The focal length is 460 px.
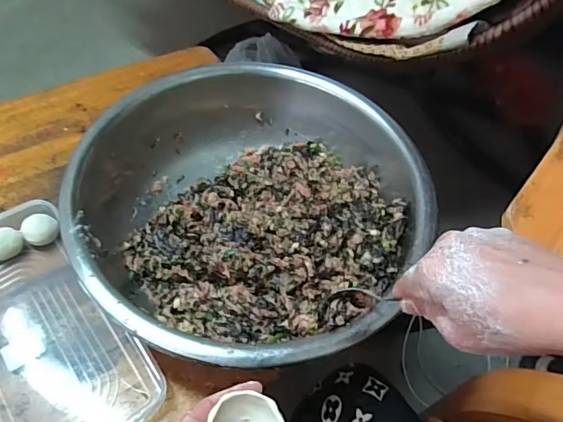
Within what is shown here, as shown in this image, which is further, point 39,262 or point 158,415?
point 39,262

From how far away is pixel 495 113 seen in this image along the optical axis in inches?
57.94

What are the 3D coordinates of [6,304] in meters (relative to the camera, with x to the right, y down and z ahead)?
(-0.314, 0.106, 0.504)

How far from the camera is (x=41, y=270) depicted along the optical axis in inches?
21.07

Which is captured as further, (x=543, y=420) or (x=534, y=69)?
(x=534, y=69)

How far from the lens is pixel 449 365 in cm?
101.4

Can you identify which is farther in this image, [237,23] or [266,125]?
[237,23]

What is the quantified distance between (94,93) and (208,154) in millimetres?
236

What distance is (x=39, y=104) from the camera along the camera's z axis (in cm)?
69.0

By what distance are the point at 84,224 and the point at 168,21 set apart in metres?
1.37

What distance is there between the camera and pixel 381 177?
0.58 metres

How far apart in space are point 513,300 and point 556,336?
2.6 centimetres

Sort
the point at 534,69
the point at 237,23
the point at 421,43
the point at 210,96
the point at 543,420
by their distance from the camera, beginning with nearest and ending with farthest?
the point at 543,420
the point at 210,96
the point at 421,43
the point at 534,69
the point at 237,23

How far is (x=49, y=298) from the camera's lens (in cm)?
51.1

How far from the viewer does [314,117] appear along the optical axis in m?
0.62

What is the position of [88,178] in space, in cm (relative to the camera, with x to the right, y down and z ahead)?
(-20.9, -3.5, 48.6)

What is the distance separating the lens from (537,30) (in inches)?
52.67

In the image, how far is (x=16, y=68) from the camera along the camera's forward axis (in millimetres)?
1451

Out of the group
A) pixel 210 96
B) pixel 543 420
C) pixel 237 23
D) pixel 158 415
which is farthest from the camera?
pixel 237 23

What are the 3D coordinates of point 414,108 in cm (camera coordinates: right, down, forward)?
(42.1, -32.8, 151.4)

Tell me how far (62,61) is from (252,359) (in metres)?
1.47

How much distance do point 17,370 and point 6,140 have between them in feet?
1.12

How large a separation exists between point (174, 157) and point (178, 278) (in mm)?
203
